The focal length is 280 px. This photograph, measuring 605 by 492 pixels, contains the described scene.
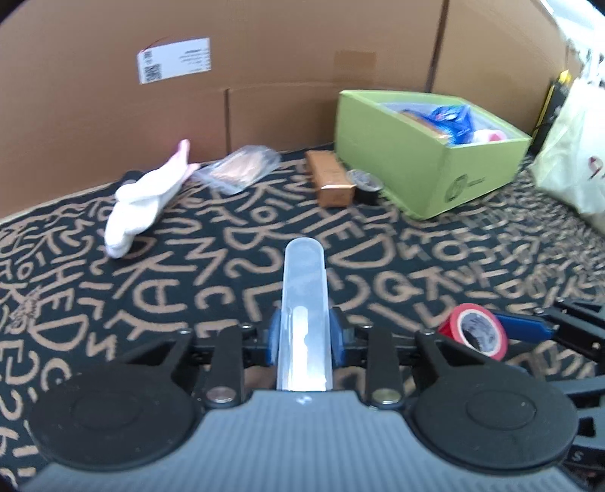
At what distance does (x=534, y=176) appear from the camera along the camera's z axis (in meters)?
0.435

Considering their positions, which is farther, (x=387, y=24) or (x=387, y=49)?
(x=387, y=49)

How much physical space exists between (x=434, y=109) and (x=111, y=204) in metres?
0.492

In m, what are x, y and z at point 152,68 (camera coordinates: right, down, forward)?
(-0.167, -0.197, 0.233)

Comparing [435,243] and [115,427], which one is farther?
[435,243]

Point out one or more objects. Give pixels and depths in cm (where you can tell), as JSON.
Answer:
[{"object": "clear plastic bag", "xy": [242, 168]}, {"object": "copper-brown box", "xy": [330, 178], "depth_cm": 27.4}, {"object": "long translucent plastic case", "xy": [304, 302]}, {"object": "small black tape roll", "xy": [366, 185], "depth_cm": 28.2}]

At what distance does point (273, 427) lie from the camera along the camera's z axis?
51mm

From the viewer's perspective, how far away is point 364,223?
0.263 m

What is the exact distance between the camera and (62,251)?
195 mm

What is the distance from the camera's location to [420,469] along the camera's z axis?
0.122ft

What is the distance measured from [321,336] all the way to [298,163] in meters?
0.268

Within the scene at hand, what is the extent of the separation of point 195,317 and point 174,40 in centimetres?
28.4

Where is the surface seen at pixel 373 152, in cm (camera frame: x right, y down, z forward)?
(8.0, -10.7, 30.2)

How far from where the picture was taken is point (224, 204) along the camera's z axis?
26.7 cm

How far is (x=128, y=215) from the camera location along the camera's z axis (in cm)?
19.8

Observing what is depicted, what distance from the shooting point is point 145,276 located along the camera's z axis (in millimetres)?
191

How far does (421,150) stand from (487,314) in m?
0.163
